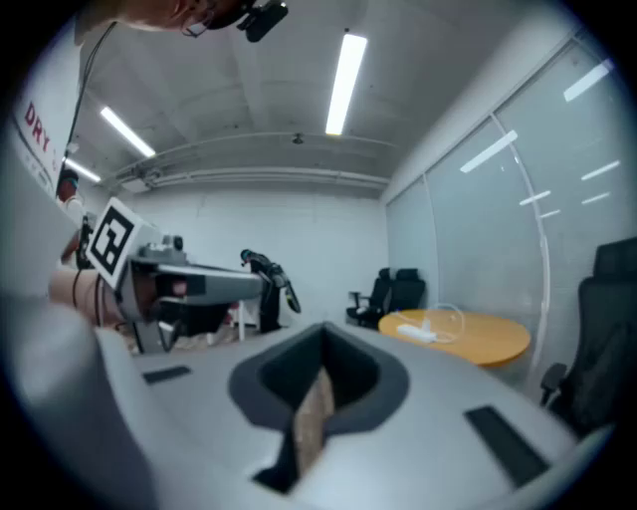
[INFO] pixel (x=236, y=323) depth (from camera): 237 centimeters
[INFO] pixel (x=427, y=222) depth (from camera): 161 centimeters
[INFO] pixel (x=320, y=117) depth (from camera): 207 centimeters
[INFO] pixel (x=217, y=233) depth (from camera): 259 centimeters
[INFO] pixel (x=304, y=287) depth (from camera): 262 centimeters
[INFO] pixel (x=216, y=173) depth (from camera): 216 centimeters
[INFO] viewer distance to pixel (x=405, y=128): 176 centimeters
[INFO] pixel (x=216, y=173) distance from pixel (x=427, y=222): 339 centimeters
